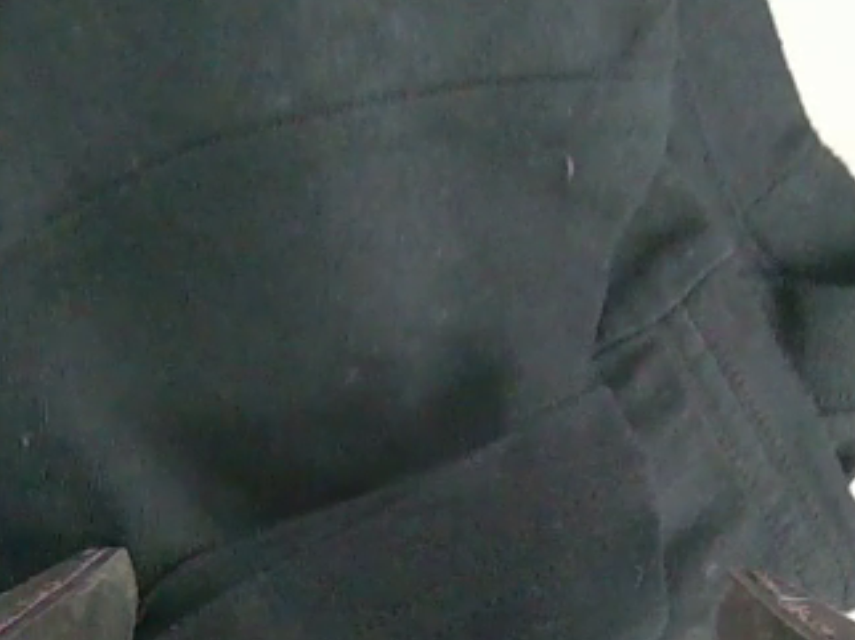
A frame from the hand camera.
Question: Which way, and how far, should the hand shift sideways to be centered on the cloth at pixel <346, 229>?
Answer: 0.4 in to the left.

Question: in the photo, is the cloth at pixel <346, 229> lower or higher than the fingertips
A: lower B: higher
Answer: B

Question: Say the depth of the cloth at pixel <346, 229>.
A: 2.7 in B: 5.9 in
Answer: B

